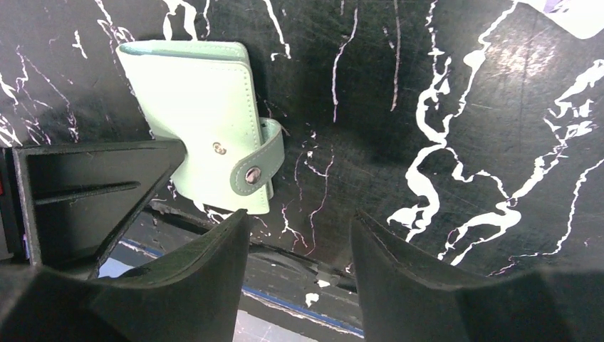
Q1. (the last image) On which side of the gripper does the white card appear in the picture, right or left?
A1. right

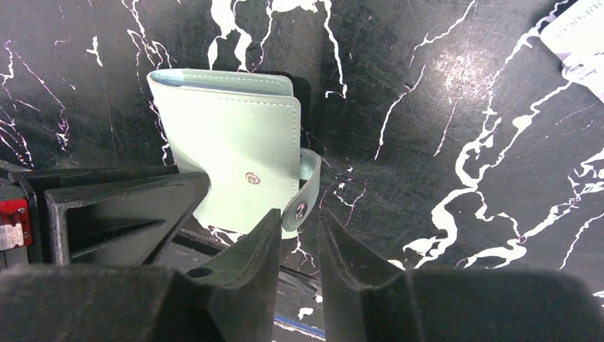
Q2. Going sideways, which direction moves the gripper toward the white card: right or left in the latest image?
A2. right

